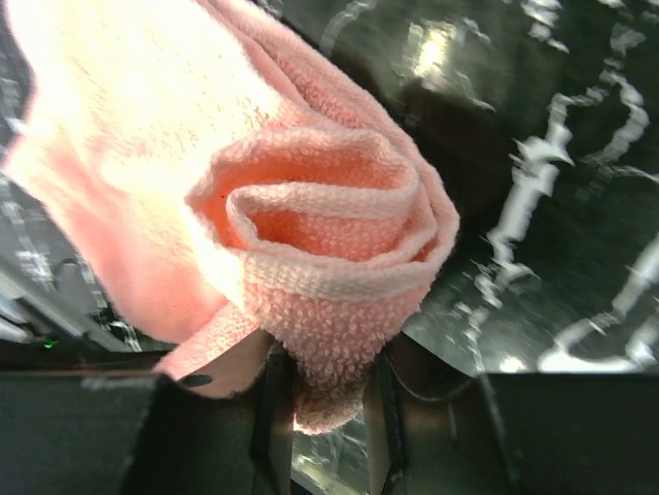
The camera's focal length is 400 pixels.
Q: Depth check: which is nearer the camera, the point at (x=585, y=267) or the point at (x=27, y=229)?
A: The point at (x=585, y=267)
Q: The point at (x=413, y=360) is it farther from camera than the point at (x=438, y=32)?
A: No
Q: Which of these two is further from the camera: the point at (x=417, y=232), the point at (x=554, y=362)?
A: The point at (x=554, y=362)
